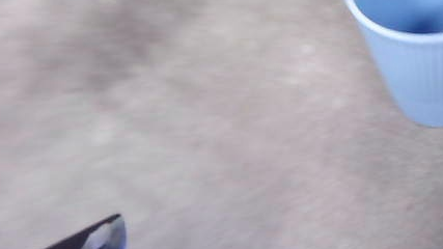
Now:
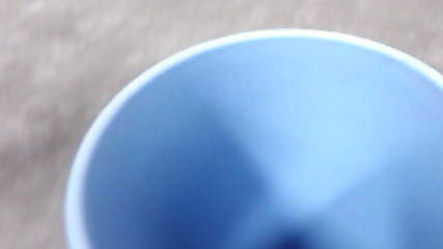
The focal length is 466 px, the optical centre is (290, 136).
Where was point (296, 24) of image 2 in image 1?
out of view
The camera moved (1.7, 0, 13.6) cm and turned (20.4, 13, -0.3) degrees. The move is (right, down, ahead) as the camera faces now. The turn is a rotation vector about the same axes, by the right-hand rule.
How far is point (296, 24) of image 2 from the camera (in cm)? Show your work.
Same point in image 1: out of view, so can't triangulate
Depth by eye ≈ 32.0 cm
